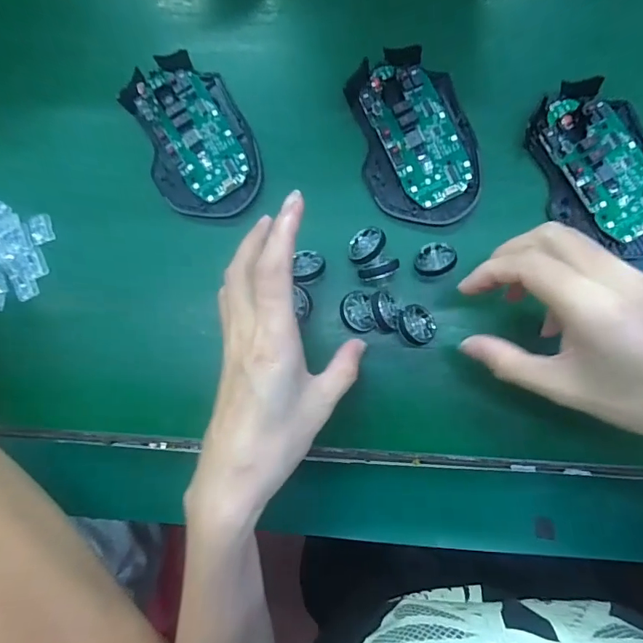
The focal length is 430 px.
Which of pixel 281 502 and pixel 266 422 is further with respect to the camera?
pixel 281 502

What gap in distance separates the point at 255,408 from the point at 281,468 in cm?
3.4

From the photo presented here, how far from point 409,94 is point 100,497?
1.230 ft

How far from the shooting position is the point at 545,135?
0.276 m

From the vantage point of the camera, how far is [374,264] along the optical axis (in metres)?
0.274

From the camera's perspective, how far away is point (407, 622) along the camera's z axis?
0.206 m

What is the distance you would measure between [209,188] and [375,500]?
24.1 centimetres

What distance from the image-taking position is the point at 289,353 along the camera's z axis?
21.8 centimetres

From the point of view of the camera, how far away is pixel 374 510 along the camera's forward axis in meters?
0.286

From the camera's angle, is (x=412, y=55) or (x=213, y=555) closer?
(x=213, y=555)

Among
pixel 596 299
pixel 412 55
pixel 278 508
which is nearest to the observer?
pixel 596 299

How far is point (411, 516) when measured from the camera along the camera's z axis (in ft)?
0.937

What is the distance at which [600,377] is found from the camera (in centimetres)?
20.3

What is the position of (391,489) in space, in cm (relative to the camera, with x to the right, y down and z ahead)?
(4.9, 11.7, 29.2)

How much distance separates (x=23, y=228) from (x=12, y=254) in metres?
0.021

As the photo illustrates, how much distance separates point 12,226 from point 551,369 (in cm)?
36.7

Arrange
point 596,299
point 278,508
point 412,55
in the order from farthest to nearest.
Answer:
point 412,55 > point 278,508 > point 596,299

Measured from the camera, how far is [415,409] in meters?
0.294

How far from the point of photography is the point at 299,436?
0.715 feet

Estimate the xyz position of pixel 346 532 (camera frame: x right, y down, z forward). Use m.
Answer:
(0.016, 0.139, 0.275)

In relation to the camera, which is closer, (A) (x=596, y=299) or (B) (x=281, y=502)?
(A) (x=596, y=299)

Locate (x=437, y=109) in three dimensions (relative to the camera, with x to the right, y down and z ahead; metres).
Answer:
(0.076, -0.137, 0.288)
